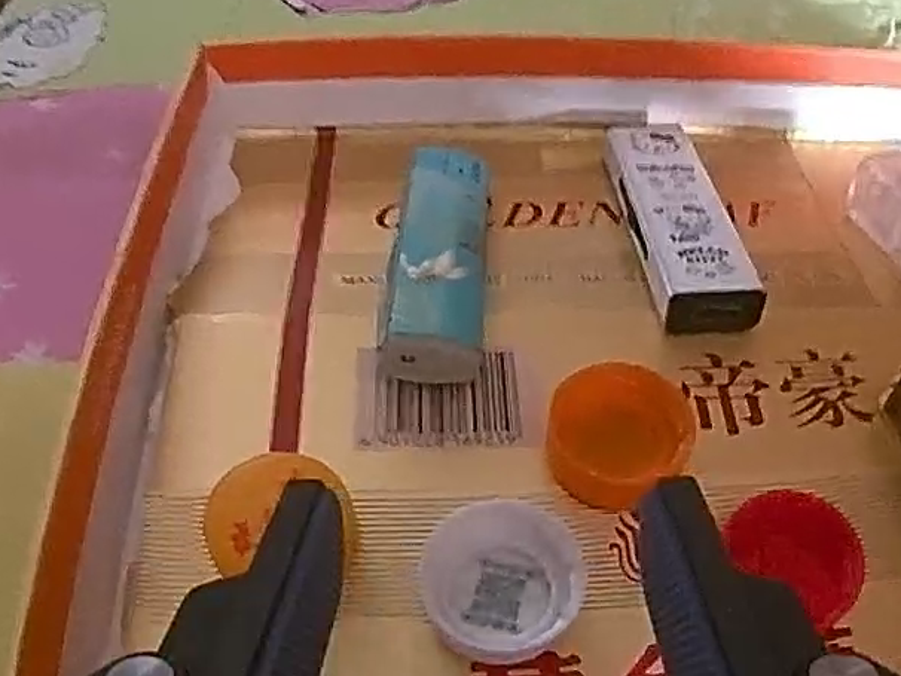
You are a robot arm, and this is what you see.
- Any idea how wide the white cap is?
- Approximately 3.1 cm
